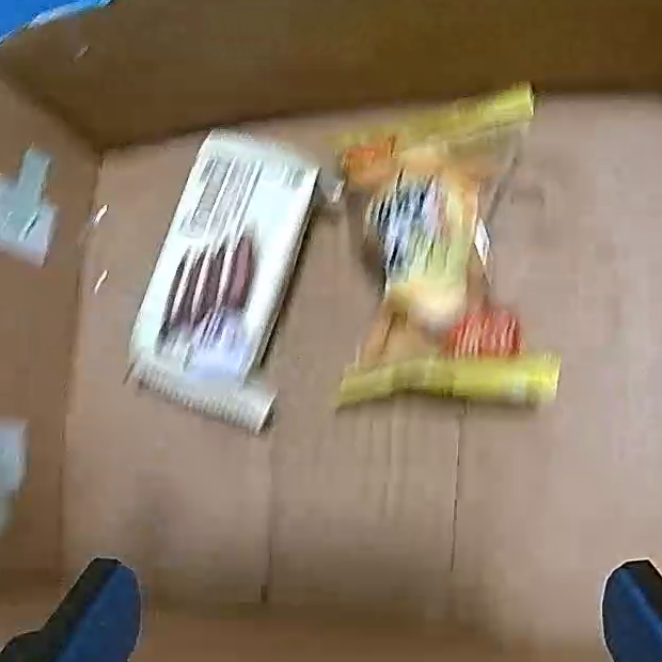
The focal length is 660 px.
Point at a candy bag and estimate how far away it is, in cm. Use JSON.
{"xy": [424, 180], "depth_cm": 22.2}
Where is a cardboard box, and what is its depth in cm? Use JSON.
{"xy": [406, 561], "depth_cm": 24.6}
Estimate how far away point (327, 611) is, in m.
0.252
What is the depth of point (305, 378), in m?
0.262
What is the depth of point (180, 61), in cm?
23.9
